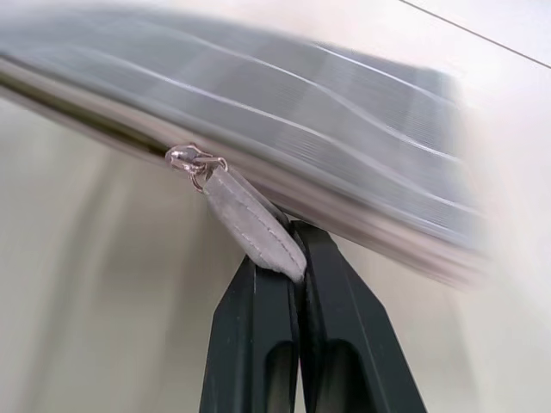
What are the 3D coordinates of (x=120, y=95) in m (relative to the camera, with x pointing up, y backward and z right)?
(0.030, -0.093, -0.041)

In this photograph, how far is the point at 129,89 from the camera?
0.309 feet

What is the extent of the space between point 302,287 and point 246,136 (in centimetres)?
4.5

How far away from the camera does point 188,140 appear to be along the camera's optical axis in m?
0.087

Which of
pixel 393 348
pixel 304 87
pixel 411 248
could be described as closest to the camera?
pixel 393 348

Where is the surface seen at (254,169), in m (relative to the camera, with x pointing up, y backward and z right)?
(0.009, -0.083, -0.004)

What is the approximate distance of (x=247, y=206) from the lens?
0.235ft

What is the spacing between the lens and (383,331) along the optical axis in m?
0.061

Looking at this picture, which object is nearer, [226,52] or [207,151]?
[207,151]

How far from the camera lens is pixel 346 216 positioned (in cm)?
7.9

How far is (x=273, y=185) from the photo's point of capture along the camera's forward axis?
81 mm

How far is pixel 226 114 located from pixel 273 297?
5.9 cm

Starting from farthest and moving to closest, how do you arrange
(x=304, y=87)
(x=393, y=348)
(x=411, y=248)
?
(x=304, y=87) > (x=411, y=248) > (x=393, y=348)

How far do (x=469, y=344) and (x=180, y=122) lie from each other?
11.3 cm

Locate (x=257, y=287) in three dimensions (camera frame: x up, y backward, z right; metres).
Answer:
(-0.015, -0.064, -0.003)

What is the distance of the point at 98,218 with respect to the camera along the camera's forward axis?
0.425 ft

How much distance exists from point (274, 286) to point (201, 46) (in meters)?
0.099

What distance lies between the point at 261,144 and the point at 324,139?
20 millimetres

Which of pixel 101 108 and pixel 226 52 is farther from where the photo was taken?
pixel 226 52

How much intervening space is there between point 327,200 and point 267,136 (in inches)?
1.09

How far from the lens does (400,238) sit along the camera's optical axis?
83mm

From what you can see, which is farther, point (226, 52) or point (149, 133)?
point (226, 52)

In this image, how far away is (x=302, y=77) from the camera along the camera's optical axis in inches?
4.88
